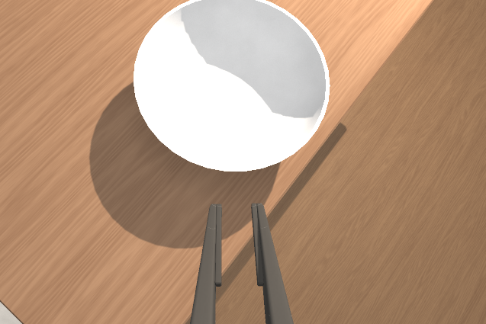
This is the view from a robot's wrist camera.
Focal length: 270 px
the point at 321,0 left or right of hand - Right.
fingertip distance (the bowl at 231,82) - 0.16m.
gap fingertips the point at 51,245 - 0.17m.
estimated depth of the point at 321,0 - 0.29m.
